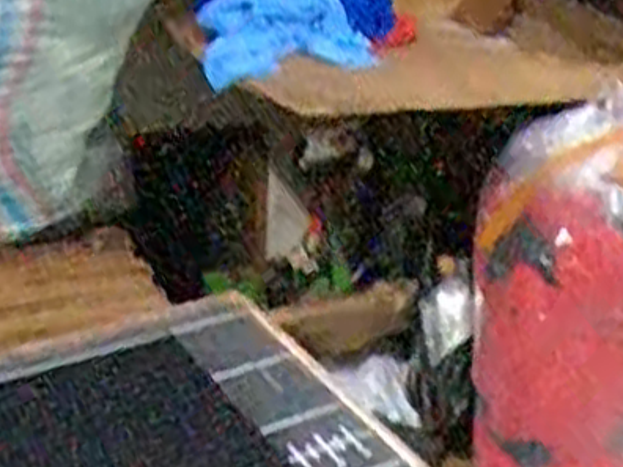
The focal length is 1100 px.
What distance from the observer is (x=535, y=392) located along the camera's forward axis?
1736 mm

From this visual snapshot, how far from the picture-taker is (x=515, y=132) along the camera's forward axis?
1.758 m

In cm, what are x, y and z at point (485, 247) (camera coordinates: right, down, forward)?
(27.8, 2.3, 175.9)

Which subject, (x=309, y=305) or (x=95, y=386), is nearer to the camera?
(x=95, y=386)

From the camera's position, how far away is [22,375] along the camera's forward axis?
1112 millimetres

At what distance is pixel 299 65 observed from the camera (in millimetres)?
1778

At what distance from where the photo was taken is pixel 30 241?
176.2cm

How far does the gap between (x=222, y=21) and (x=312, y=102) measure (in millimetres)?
226

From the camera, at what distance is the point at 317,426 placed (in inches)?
41.30

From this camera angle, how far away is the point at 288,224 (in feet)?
6.688

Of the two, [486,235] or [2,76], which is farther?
[486,235]

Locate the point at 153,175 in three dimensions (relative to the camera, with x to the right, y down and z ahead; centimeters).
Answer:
(-27.4, -10.1, 191.6)

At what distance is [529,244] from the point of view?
1.632 m

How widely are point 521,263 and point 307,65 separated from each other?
1.543ft

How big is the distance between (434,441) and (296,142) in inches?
23.68

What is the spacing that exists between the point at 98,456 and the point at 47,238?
2.847 feet

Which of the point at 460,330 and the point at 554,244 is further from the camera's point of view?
the point at 460,330

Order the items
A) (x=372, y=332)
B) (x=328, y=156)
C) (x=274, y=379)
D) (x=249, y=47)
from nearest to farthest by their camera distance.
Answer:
(x=274, y=379), (x=249, y=47), (x=328, y=156), (x=372, y=332)

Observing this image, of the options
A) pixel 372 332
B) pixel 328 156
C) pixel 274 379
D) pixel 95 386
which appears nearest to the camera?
pixel 95 386

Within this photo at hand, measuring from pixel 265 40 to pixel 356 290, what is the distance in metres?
0.559

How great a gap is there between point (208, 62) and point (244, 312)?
0.649m

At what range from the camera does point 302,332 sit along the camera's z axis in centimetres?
211.4

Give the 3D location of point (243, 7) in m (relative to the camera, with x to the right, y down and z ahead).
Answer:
(-0.105, -0.348, 1.680)
